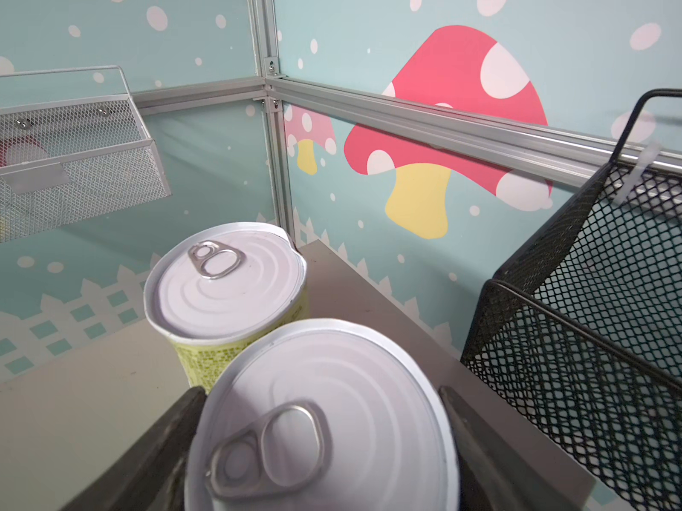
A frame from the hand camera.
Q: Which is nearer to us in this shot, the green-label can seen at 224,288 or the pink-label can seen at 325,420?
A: the pink-label can
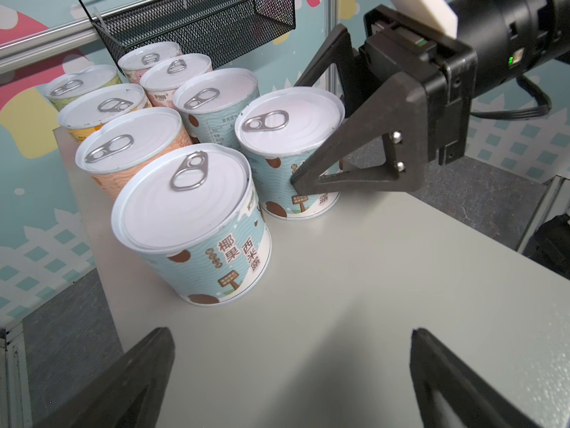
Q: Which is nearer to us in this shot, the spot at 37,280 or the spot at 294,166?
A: the spot at 294,166
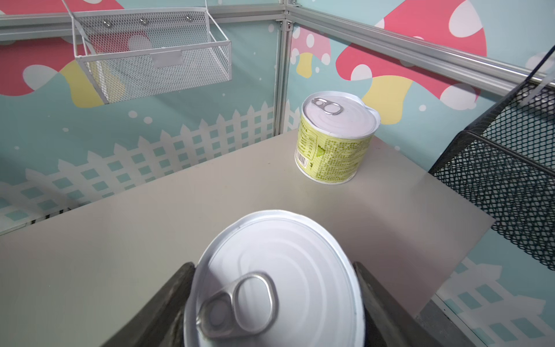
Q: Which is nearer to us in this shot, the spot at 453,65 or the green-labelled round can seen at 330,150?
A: the green-labelled round can seen at 330,150
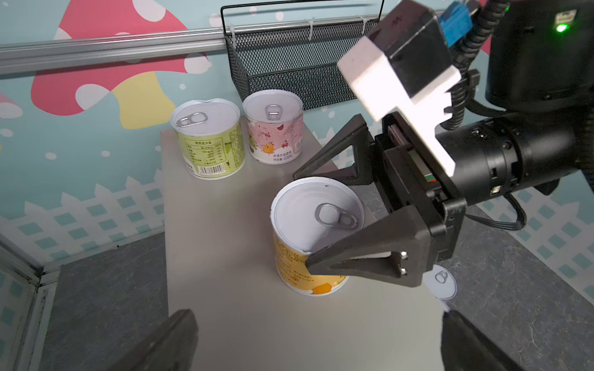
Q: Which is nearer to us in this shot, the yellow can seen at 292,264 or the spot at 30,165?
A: the yellow can seen at 292,264
